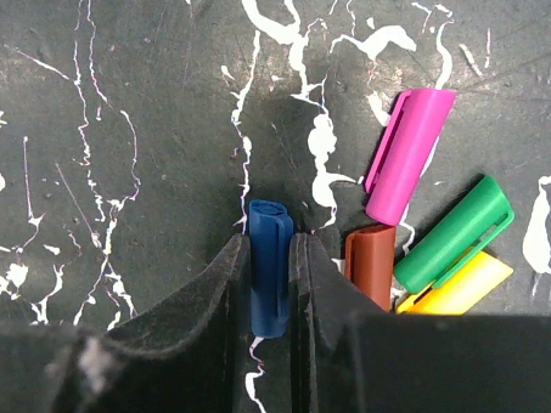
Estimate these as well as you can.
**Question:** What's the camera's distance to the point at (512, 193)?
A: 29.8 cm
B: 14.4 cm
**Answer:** B

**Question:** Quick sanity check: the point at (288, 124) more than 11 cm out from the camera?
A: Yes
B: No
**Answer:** A

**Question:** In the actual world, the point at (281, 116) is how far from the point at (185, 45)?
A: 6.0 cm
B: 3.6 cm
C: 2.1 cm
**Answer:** B

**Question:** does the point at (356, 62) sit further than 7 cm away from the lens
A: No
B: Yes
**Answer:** B

